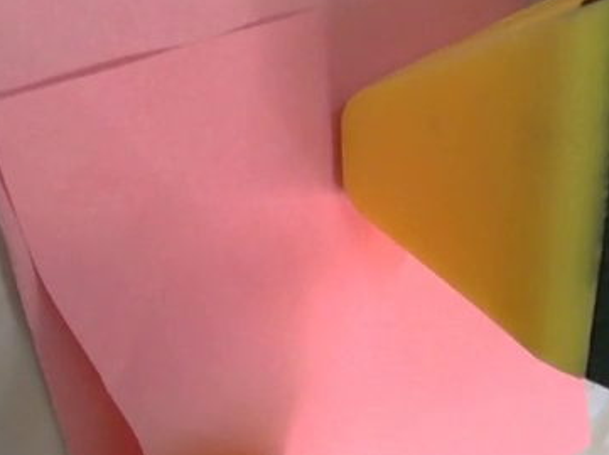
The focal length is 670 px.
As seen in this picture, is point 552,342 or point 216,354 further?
point 216,354

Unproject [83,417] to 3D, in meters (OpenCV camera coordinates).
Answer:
(-0.025, 0.022, 0.074)

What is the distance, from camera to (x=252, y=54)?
82mm

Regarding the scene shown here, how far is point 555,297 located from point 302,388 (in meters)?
0.044

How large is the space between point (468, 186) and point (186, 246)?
0.109 feet

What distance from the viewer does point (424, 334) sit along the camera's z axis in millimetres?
108

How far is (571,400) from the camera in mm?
140

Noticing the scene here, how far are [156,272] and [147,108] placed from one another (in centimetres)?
1.9

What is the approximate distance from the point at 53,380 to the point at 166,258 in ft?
0.061

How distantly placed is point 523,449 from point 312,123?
8.3 centimetres

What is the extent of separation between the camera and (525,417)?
12.9 cm

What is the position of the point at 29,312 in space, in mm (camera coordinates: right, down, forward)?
(-29, 9, 69)

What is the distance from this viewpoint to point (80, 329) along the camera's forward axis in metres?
0.072

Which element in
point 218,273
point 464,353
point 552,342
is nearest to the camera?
point 552,342

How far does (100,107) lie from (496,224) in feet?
0.140

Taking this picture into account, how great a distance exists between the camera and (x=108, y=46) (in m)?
0.071

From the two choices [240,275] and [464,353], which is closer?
[240,275]

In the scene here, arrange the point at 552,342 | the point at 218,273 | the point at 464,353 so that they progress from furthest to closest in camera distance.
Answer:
the point at 464,353
the point at 218,273
the point at 552,342

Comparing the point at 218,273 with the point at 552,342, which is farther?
the point at 218,273

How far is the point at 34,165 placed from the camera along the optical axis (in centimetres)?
6.8

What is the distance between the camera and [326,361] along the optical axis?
0.096 meters

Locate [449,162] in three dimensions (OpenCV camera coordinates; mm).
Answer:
(15, -7, 71)

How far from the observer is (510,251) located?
0.064 metres
